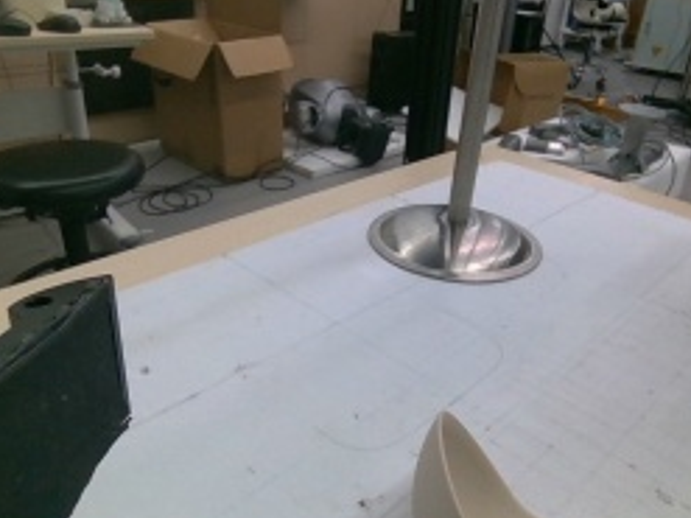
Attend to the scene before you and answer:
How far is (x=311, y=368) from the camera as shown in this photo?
1.210 ft

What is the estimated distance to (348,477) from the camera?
294 millimetres

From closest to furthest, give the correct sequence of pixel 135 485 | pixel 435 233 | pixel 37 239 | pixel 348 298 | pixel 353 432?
pixel 135 485 < pixel 353 432 < pixel 348 298 < pixel 435 233 < pixel 37 239

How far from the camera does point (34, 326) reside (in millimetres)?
70

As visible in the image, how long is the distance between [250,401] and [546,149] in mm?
2006

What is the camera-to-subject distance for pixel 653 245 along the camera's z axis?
55.9 cm

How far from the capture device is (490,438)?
32.2 centimetres

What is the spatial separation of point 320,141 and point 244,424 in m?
2.57

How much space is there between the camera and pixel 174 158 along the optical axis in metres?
2.62

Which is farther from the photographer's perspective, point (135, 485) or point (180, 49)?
point (180, 49)

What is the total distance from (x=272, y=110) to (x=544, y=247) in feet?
6.66

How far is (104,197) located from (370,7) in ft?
7.92

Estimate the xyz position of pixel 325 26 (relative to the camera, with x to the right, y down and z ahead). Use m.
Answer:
(-0.097, -1.161, 3.055)

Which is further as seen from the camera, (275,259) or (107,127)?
(107,127)

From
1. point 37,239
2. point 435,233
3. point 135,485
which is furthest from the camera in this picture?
point 37,239

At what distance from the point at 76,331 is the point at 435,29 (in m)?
1.68

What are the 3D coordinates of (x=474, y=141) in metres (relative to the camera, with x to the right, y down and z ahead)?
(0.105, -0.096, 0.495)

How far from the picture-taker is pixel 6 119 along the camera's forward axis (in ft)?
6.07

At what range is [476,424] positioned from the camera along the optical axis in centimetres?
33.2

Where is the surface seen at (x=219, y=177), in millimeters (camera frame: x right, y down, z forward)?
(-502, -323, 2441)

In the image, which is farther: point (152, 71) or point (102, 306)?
point (152, 71)

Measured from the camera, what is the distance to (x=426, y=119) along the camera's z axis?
1.70m

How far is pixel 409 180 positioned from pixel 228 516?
472 mm
